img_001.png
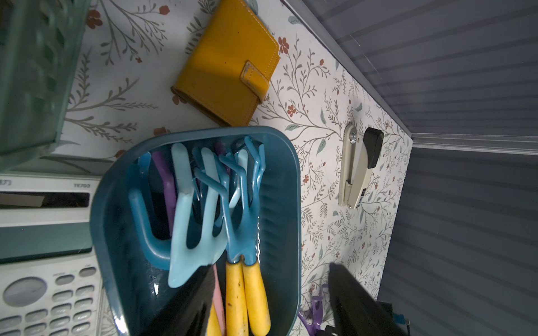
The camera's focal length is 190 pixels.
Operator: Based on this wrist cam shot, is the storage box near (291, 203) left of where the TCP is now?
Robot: no
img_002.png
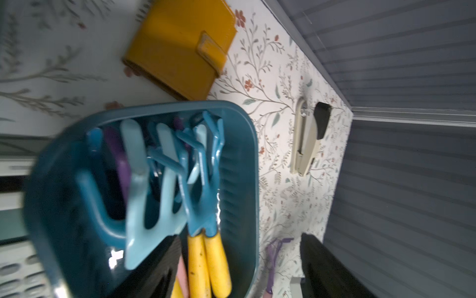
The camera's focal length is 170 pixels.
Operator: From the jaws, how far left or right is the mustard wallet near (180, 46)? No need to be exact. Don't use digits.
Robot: left by five centimetres
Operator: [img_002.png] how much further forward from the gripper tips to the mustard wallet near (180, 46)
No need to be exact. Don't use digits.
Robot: eleven centimetres
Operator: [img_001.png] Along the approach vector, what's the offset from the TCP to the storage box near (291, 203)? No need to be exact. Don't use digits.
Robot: eleven centimetres
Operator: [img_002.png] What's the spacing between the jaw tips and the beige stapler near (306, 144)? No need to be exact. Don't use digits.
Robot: twenty-nine centimetres
